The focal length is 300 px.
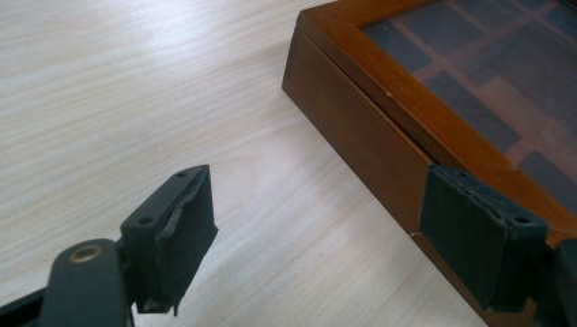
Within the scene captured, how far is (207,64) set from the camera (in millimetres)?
215

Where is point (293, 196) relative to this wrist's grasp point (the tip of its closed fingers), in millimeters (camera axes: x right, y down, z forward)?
(-7, 12, 62)

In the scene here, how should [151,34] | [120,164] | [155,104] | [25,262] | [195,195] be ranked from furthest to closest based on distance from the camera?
[151,34], [155,104], [120,164], [25,262], [195,195]

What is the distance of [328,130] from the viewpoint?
7.64 inches

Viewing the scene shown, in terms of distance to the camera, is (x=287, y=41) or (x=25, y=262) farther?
(x=287, y=41)

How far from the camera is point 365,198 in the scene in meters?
0.184

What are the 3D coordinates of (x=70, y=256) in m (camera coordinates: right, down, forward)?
(-0.046, 0.020, 0.062)

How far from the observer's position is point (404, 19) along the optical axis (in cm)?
19.8

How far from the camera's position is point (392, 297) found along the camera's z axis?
15.7 centimetres

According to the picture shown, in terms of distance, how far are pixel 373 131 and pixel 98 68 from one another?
18.3cm

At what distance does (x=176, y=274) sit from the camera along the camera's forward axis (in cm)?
7.2

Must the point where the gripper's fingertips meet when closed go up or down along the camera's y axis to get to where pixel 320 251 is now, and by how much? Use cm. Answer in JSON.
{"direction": "down", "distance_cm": 4.1}

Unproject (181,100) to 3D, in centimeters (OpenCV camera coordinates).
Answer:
(-7.1, -4.2, 19.6)

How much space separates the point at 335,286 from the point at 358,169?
72 mm

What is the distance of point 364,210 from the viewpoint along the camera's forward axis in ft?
0.588

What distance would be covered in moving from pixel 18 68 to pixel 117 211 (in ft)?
0.399

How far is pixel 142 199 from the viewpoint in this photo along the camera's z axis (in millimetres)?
159

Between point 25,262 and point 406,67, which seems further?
point 406,67

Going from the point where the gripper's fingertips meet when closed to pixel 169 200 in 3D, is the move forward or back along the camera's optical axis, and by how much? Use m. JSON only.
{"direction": "back", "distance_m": 0.041}

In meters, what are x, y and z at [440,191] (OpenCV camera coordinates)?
(0.045, 0.008, 0.087)

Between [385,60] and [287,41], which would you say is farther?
[287,41]

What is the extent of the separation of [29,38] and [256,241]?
0.675 feet

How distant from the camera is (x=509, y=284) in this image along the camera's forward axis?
0.217ft

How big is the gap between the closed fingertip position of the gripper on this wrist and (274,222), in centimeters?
6.1

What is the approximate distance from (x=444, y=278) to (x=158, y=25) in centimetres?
26.3

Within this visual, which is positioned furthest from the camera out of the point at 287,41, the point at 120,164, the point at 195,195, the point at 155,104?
the point at 287,41

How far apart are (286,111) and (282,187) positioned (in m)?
0.059
